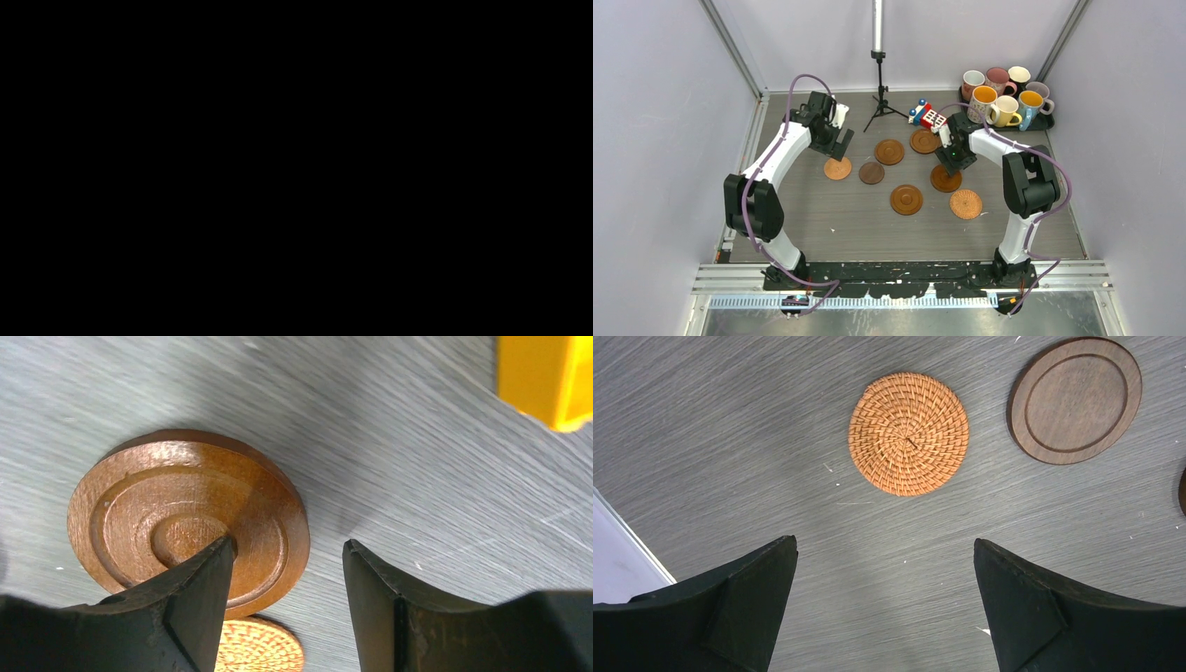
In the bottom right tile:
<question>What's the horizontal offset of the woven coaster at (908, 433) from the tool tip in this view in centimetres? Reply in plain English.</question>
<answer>In the left-right direction, the woven coaster at (908, 433) is displaced from the claw by 1.8 cm to the right.</answer>
